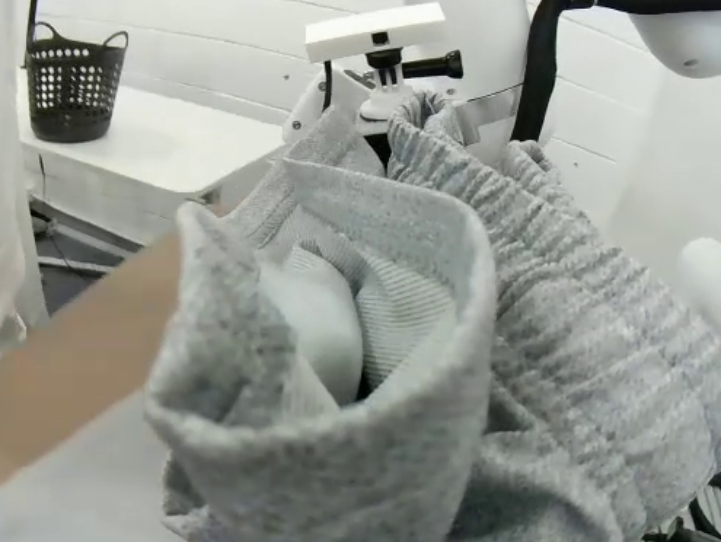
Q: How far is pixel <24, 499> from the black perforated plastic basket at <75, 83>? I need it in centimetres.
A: 91.1
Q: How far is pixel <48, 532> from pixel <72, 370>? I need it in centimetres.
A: 18.9
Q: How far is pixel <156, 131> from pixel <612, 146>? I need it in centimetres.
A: 137.4
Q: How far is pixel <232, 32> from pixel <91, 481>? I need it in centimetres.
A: 164.6
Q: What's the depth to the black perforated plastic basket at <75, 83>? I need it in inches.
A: 37.5
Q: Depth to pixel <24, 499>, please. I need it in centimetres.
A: 33.7
